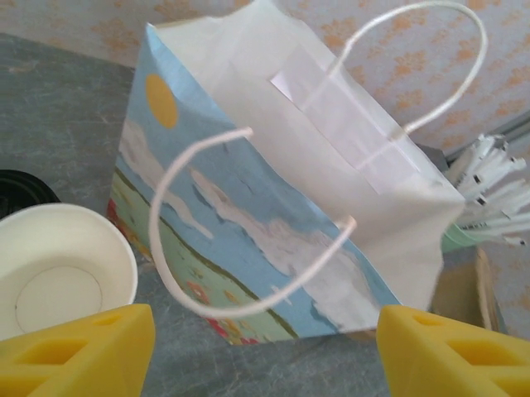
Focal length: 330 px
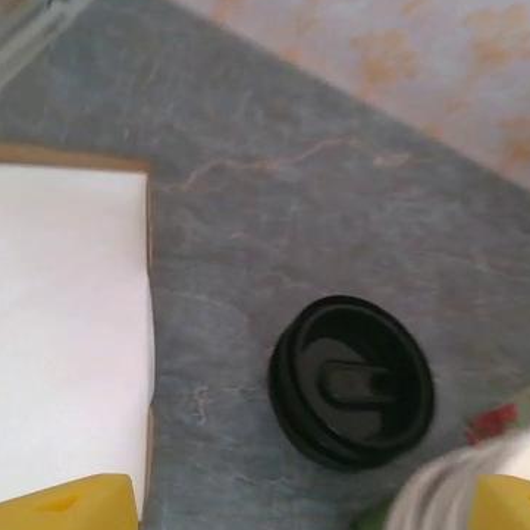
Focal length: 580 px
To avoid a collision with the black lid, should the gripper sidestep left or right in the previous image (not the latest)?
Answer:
right
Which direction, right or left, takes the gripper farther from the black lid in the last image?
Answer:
left
